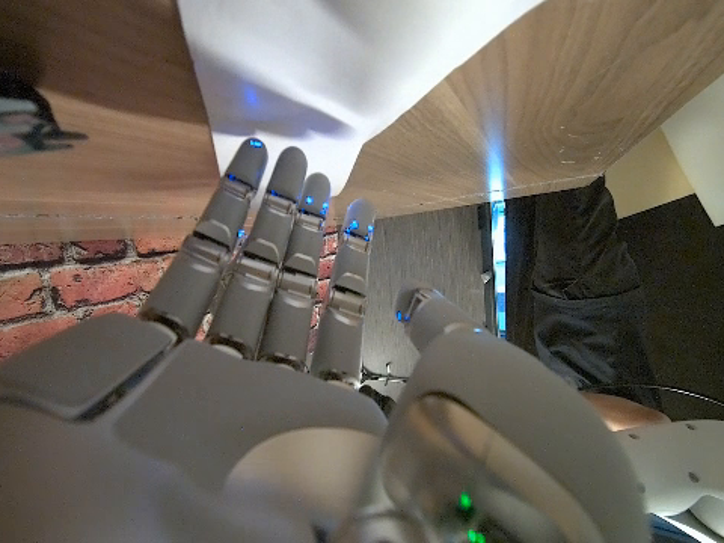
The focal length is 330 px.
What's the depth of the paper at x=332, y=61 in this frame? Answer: I'd say 11.2 centimetres.
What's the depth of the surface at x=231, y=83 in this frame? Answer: I'd say 11.4 centimetres.
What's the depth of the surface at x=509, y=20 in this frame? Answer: I'd say 10.7 centimetres.
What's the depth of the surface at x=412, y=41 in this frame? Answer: I'd say 10.9 centimetres.
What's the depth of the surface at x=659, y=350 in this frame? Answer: I'd say 171.9 centimetres.
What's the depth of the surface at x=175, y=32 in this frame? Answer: I'd say 8.5 centimetres.
